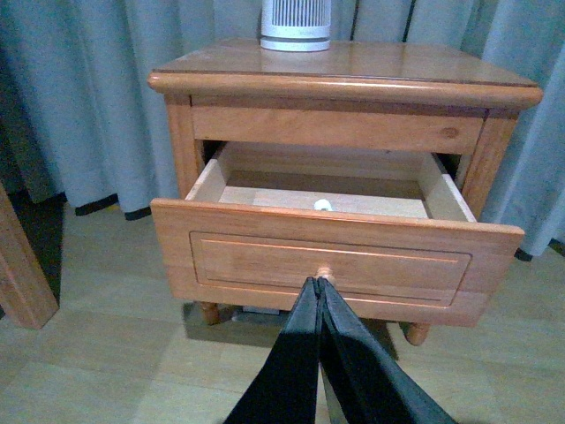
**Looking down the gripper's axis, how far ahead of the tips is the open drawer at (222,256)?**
241 millimetres

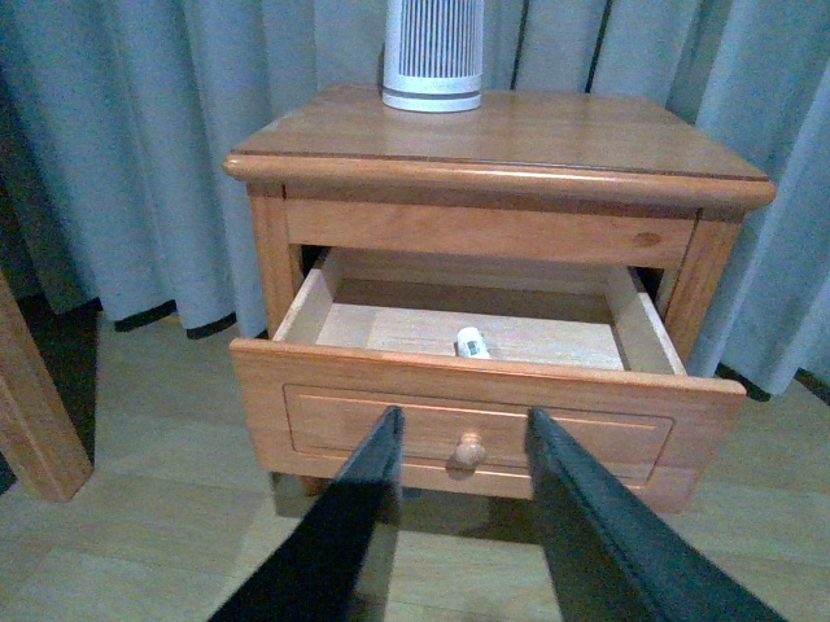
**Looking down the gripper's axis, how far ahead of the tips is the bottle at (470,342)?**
363 millimetres

